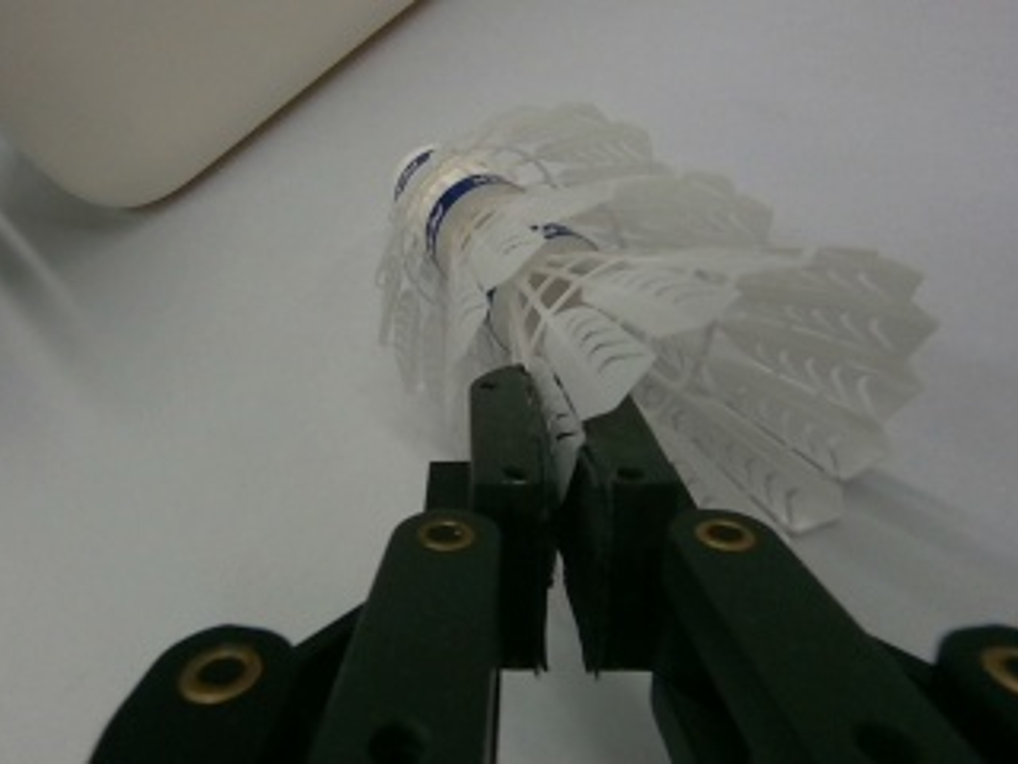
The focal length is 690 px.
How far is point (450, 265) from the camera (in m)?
0.130
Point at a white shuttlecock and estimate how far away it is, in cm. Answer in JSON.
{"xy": [583, 262], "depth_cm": 9.8}
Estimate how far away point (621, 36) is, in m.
0.222
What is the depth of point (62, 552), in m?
0.165
